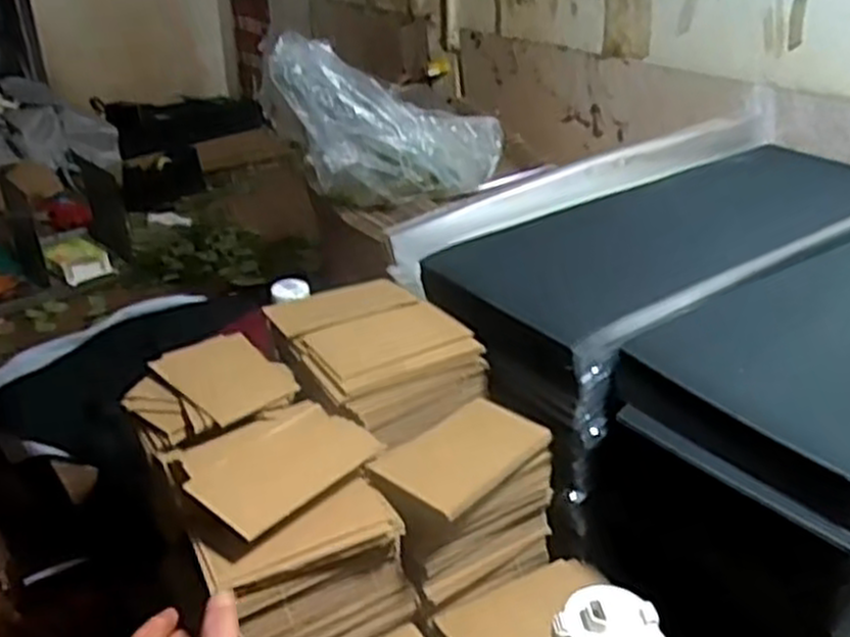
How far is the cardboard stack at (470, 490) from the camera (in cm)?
70.6
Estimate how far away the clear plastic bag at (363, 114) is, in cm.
101.3
